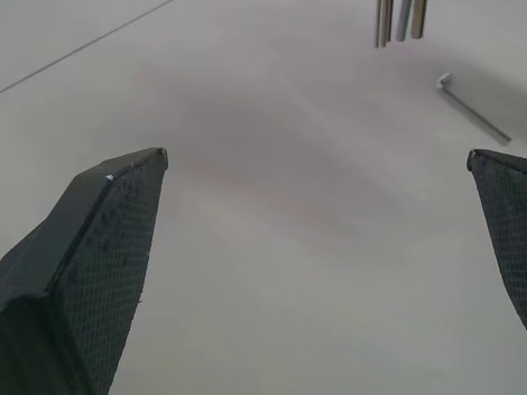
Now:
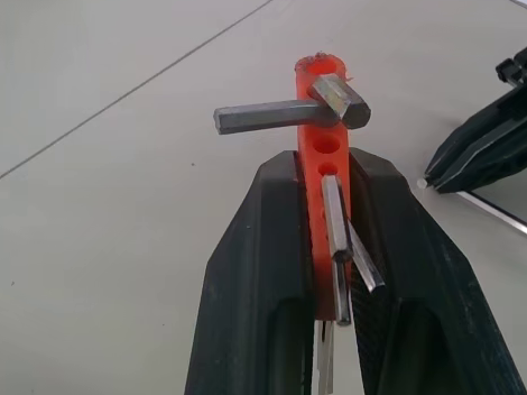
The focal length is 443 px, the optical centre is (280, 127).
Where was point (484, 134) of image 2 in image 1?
moved
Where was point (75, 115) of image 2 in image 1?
[137, 4]
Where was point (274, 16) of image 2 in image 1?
out of view
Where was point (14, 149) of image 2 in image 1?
[89, 24]
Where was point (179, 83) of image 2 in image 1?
out of view
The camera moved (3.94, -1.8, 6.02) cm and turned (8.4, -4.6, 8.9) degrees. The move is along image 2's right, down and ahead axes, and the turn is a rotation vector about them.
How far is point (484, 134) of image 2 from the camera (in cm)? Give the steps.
Same point in image 1: it moved, so can't triangulate
Depth by eye ≈ 22.2 cm
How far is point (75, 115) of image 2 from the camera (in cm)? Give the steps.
Same point in image 1: (137, 4)
Lens distortion: small
Corrected for the turn = (137, 4) rotated by (-8.4, 4.6, -8.9) degrees = (167, 93)
Disparity in x = 167 - 75 = 92 px
Pixels from centre = 167 - 280 = -113 px
Depth = (focal length · move right - pixels from centre · move ahead) / disparity = (443 · 3.94 - (-113) · 6.02) / 92 = (1745.42 - (-680.26)) / 92 = 2425.68 / 92 = 26.4 cm
